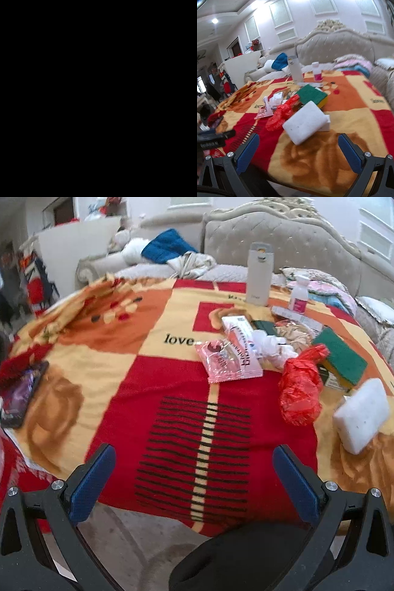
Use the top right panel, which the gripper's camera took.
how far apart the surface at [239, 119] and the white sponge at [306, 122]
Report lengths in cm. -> approx 34.2 cm
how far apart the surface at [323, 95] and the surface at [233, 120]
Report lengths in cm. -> approx 42.6 cm
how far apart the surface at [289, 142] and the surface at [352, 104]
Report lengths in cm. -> approx 22.0 cm
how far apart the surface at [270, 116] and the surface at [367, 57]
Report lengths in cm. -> approx 181.0 cm
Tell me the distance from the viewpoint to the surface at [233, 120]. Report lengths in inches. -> 15.1 in from the camera.
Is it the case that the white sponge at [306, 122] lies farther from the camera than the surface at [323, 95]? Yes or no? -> no
